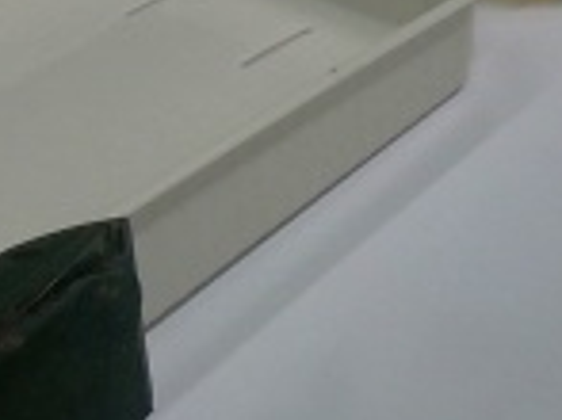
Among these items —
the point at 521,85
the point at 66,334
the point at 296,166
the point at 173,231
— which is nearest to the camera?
the point at 66,334

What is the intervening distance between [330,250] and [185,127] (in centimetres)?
7.5

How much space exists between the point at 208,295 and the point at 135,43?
13.3 cm

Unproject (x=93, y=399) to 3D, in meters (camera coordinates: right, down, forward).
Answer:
(-0.017, 0.018, 0.086)

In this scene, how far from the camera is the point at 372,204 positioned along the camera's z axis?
245 millimetres

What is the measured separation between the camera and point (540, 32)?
1.008 feet

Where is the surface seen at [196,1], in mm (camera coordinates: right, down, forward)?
(-31, -82, 344)

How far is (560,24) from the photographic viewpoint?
0.311 m

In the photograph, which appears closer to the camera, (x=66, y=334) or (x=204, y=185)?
(x=66, y=334)

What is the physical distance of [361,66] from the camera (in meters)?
0.234

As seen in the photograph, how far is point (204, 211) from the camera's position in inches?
8.48

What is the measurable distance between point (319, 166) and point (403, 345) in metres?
0.061

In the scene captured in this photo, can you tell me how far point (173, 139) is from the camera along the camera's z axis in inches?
10.93

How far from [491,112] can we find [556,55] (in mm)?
44

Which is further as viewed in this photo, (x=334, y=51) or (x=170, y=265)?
(x=334, y=51)

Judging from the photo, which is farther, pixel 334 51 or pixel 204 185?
pixel 334 51

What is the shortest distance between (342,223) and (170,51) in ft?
0.374

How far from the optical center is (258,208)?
229 mm

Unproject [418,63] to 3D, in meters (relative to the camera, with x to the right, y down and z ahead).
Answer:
(0.042, -0.045, 0.252)

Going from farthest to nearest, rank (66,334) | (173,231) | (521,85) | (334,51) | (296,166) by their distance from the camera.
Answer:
(334,51) > (521,85) > (296,166) > (173,231) > (66,334)

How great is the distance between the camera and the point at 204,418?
7.79 inches

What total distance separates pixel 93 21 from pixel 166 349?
169mm

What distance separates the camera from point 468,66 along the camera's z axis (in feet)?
0.910
